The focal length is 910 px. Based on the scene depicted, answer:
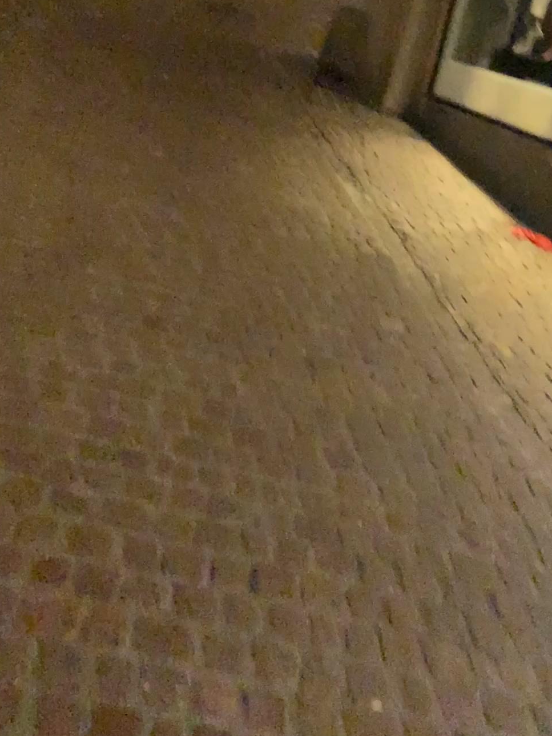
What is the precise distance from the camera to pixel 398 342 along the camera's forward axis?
3302 millimetres

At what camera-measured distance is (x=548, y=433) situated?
2.99 metres

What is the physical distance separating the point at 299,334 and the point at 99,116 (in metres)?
2.12

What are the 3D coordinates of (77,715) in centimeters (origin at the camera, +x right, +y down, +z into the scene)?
(-33, 57, 159)

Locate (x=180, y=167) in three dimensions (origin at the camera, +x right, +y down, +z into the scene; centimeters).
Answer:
(-46, -96, 431)

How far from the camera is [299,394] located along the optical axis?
9.14 ft

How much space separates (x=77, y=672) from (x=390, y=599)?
28.8 inches

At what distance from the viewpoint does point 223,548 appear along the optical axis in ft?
6.78

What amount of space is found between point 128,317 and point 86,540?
3.51 feet

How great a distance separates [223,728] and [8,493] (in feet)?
2.30

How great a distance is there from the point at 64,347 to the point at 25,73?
2820 mm

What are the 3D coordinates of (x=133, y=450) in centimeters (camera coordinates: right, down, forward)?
(-35, 20, 229)

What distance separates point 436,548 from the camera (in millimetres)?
2296

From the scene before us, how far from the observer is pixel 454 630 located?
6.75 ft

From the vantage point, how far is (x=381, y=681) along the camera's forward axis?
1.86 meters

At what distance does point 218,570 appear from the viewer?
200 centimetres

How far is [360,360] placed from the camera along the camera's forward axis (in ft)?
10.2

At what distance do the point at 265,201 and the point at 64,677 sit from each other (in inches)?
115
